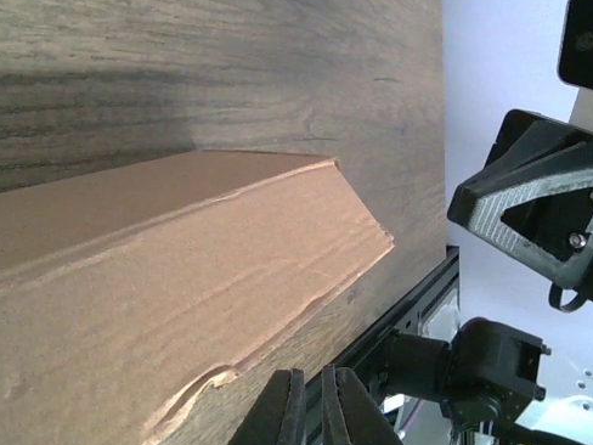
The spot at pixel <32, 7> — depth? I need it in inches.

7.8 in

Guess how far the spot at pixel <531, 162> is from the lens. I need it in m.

0.193 m

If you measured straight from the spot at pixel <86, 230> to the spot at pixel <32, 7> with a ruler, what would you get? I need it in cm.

12.2 cm

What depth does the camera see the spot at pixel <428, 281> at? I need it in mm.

641 mm

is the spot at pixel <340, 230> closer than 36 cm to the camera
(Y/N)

Y

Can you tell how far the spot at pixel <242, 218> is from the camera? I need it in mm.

167 mm

